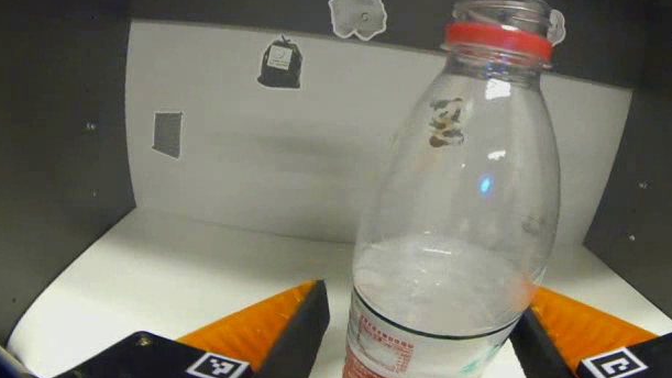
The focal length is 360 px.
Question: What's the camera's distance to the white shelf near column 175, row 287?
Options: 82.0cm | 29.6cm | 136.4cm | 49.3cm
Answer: 29.6cm

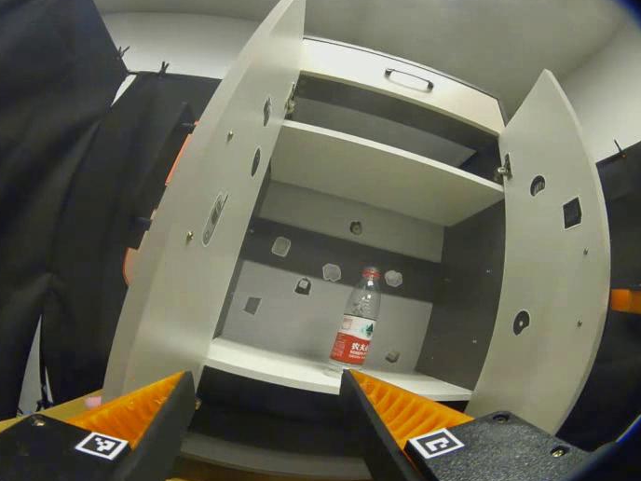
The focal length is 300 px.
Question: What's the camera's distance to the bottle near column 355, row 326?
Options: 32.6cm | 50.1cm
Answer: 50.1cm

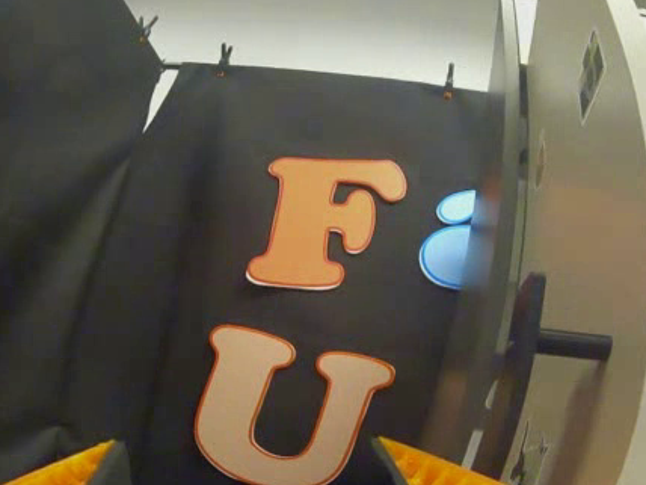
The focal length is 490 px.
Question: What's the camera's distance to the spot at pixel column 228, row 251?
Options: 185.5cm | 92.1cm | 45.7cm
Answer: 92.1cm

